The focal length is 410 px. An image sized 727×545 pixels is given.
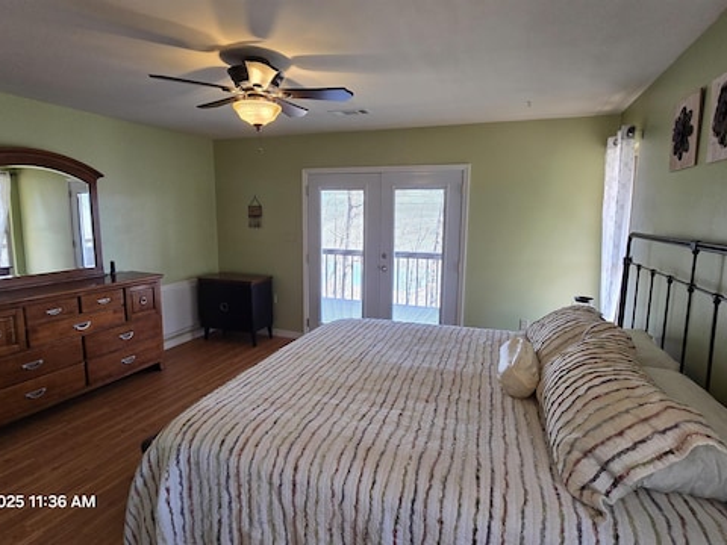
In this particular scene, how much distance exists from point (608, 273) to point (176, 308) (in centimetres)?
425

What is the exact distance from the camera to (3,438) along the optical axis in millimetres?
2714

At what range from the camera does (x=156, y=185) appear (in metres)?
4.32

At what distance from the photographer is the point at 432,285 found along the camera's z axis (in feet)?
14.2

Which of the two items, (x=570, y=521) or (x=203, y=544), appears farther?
(x=203, y=544)

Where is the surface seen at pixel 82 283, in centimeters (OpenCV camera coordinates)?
(-230, 9, 335)

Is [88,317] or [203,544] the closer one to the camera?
[203,544]

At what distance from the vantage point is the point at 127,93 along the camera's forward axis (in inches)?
116

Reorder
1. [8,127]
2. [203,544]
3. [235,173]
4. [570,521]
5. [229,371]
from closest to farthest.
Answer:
1. [570,521]
2. [203,544]
3. [8,127]
4. [229,371]
5. [235,173]

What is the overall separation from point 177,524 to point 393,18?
2.18 meters

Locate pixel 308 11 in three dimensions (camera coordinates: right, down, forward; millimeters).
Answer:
(-234, -1103, 1733)

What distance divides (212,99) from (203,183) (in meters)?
1.96

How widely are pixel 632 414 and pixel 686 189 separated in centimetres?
143

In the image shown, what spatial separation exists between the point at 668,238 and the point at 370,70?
1876 millimetres

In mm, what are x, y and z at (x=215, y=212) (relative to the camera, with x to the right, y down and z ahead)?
(-1828, -740, 5082)

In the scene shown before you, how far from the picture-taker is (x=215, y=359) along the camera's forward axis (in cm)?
421

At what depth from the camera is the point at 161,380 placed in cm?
368

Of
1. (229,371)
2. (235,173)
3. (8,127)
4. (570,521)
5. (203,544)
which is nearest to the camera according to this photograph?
(570,521)

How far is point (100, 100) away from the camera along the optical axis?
317cm

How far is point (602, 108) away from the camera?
332cm

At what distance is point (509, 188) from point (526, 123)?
1.95ft

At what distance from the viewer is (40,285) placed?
3.23 metres

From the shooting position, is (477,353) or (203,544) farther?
(477,353)
